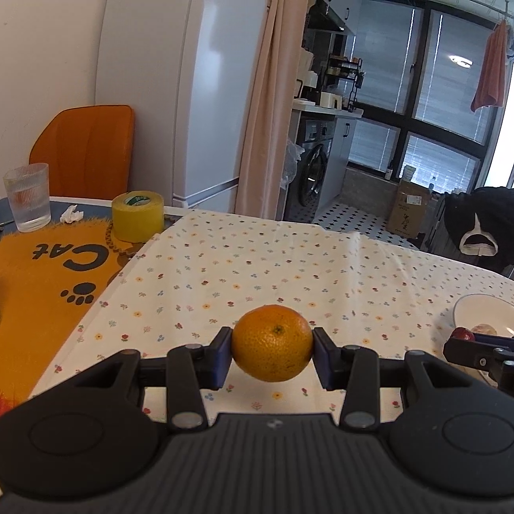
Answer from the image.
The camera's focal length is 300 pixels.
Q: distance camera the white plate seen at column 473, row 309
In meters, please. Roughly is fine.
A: 0.32 m
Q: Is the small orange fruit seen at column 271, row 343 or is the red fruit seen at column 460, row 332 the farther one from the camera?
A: the red fruit
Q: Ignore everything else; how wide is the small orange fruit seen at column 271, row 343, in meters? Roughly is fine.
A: 0.04 m
